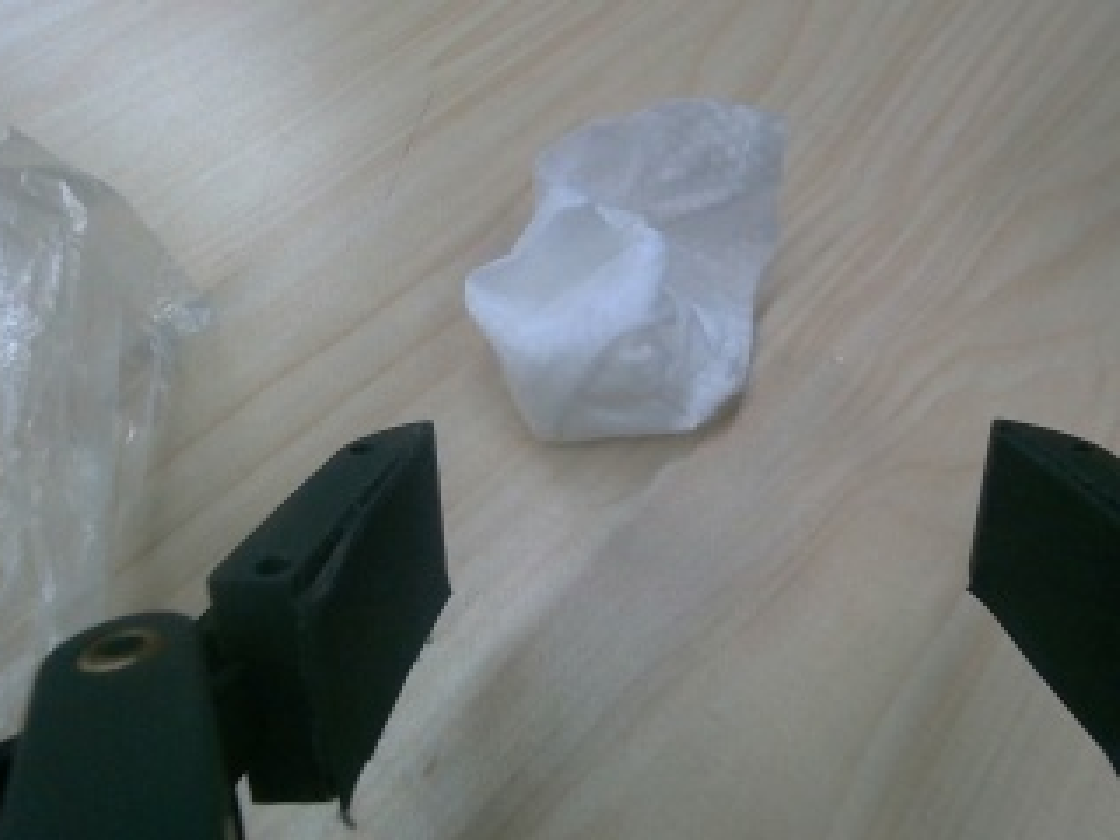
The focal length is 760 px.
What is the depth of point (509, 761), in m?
0.133
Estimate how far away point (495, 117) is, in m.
0.211
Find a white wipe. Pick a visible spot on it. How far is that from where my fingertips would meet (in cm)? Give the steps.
Where the fingertips would meet: pixel (698, 470), depth ≈ 11.4 cm
White wipe: pixel (610, 306), depth ≈ 14.7 cm
Forward = object depth - fingertip depth = 14.7 - 11.4 = 3.3 cm
Right of the fingertips ≈ -1.4 cm
Down from the fingertips ≈ -3.0 cm
Straight-line distance = √(forward² + right² + down²) = √(3.3² + (-1.4)² + (-3.0)²) = 4.7 cm
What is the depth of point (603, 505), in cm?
15.7
